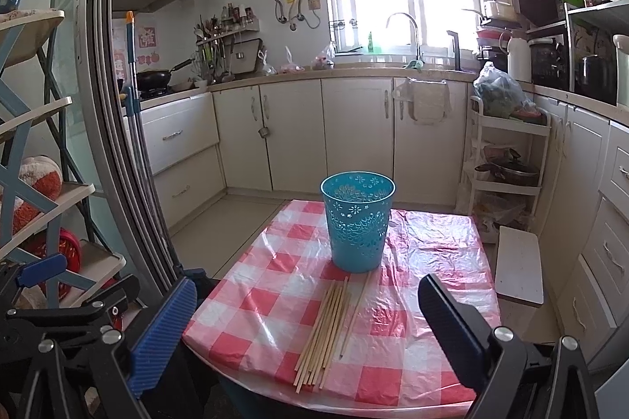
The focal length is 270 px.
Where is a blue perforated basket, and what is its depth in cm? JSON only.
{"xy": [350, 225], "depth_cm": 44.1}
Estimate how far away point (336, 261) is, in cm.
51.3
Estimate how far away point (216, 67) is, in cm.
186.4
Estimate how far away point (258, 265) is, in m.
0.537
